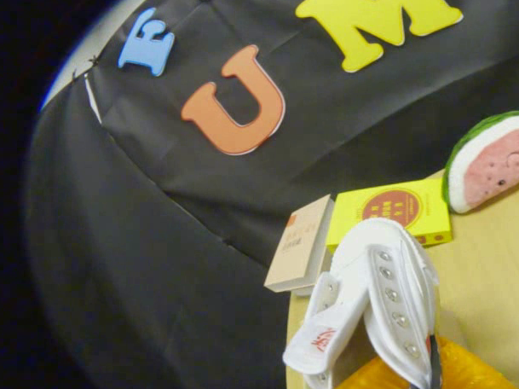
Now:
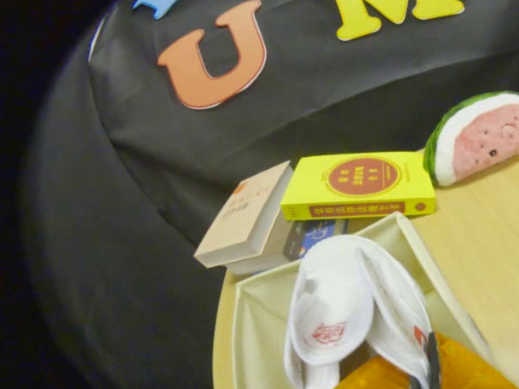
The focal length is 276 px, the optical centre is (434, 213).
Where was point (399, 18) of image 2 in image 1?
[399, 39]
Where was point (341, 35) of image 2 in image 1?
[347, 67]
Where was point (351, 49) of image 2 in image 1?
[361, 79]
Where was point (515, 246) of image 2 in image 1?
[515, 274]
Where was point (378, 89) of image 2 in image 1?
[397, 114]
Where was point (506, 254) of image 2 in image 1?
[506, 282]
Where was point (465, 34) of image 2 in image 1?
[471, 42]
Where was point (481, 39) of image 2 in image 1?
[488, 45]
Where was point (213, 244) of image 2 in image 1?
[277, 277]
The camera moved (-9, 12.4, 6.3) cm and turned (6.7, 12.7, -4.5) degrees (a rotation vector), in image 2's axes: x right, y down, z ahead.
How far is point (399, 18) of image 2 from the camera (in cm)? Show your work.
Same point in image 1: (399, 39)
Lens distortion: too large to triangulate
Estimated depth ≈ 52.0 cm
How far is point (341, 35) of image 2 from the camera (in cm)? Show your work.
Same point in image 1: (347, 67)
Lens distortion: too large to triangulate
Estimated depth ≈ 50.6 cm
